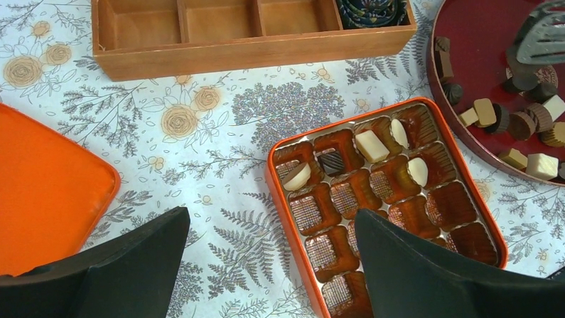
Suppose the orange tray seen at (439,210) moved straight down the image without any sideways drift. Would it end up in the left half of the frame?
No.
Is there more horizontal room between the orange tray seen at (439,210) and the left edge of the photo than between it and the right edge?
Yes.
